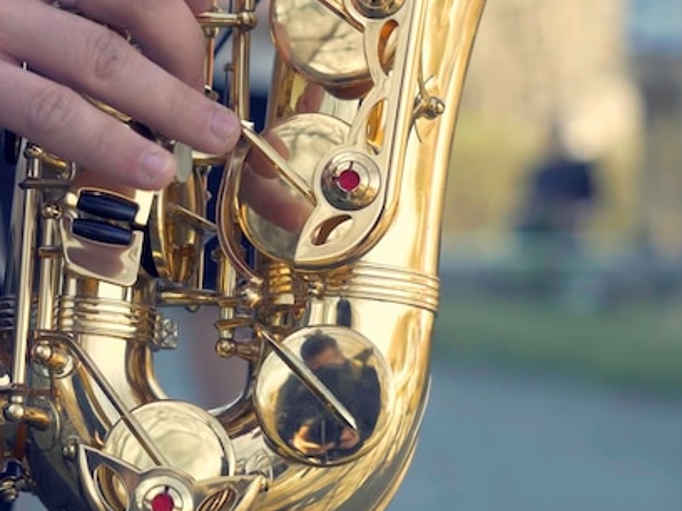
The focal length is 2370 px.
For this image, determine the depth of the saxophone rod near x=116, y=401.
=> 787 mm
